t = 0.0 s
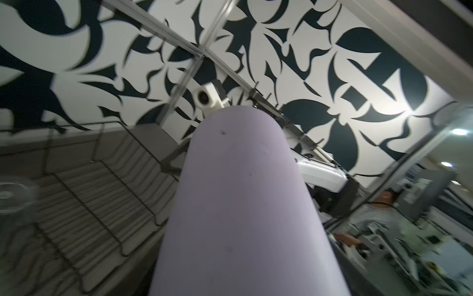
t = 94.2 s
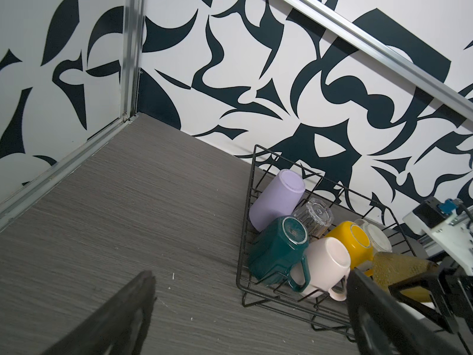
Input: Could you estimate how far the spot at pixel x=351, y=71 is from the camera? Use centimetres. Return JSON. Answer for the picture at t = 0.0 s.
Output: {"estimate_cm": 71.4}
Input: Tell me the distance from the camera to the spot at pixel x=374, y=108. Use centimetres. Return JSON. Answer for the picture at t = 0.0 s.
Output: {"estimate_cm": 71.8}
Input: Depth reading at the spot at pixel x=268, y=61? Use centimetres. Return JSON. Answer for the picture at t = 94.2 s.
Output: {"estimate_cm": 49.8}
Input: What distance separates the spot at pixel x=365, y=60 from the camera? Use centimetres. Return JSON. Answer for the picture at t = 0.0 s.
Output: {"estimate_cm": 69.6}
